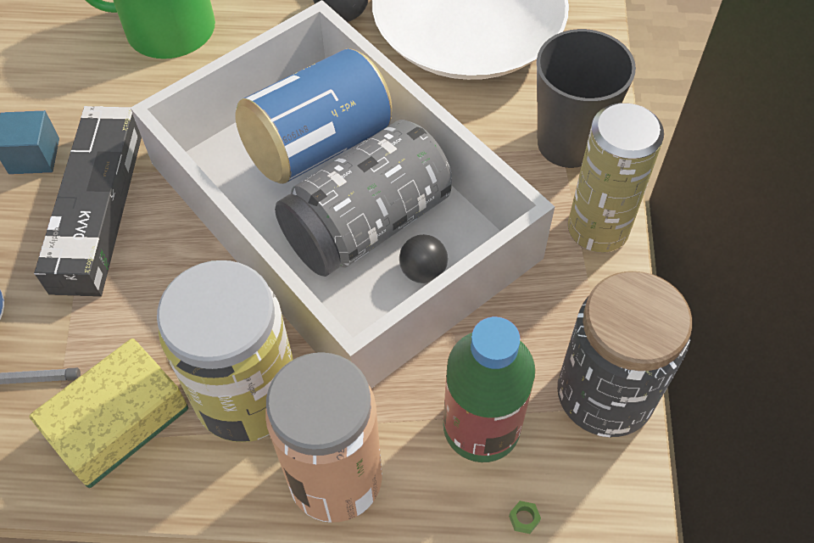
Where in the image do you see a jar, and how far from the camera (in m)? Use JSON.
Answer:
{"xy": [623, 353], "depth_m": 0.585}

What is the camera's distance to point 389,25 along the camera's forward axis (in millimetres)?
885

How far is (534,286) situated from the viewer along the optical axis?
0.758m

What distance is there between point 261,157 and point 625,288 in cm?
31.0

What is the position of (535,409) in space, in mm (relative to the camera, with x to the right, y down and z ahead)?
(98, 105, 701)

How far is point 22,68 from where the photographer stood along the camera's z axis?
892 mm

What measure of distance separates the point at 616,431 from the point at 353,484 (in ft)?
0.672

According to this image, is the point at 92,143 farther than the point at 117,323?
Yes

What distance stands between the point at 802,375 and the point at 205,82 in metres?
0.726

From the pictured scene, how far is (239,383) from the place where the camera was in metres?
0.600

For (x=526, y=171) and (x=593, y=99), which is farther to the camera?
(x=526, y=171)

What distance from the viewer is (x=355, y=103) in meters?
0.728

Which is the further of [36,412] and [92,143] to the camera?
[92,143]

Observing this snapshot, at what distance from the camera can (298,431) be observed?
53.9 cm

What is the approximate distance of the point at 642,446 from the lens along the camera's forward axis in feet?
2.246

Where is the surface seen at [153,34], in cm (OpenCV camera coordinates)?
(-24.0, -22.5, 87.0)

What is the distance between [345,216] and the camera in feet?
2.323

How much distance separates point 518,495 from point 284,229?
0.923 feet
